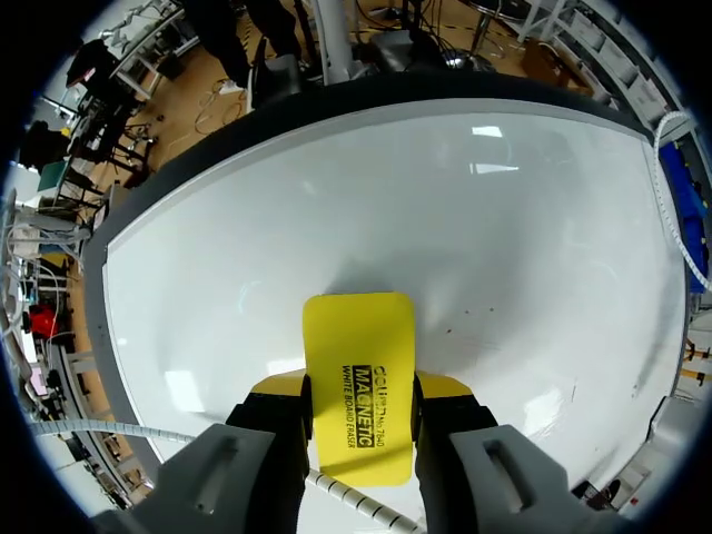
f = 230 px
Query: Give the depth of the point at column 295, row 185 relative to the camera. In centimetres, please. Return JSON.
Result: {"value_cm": 13.6}
Query: please estimate depth for the point at column 403, row 233
In centimetres, please. Return JSON.
Result: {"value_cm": 12.8}
Query: What's the distance from my viewpoint to the point at column 374, row 280, in centimetres? Return JSON.
Result: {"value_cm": 12.8}
Query: Kindly provide the distance between the point at column 197, row 190 and the point at column 295, row 185. In centimetres, please. Return JSON.
Result: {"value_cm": 8.9}
Query: How far away does the point at column 457, row 322 sit from the point where this was shot, in centimetres? Return JSON.
Result: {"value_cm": 12.3}
Query: what is distance of the point at column 197, row 190 to the camera
In centimetres, please. Return JSON.
Result: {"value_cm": 14.3}
Query: How far does the point at column 454, row 249 lie from the point of view of this shot, in centimetres? Return JSON.
Result: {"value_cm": 12.5}
Query: Depth estimate for the point at column 520, row 167, please. In centimetres, please. Return JSON.
Result: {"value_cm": 12.4}
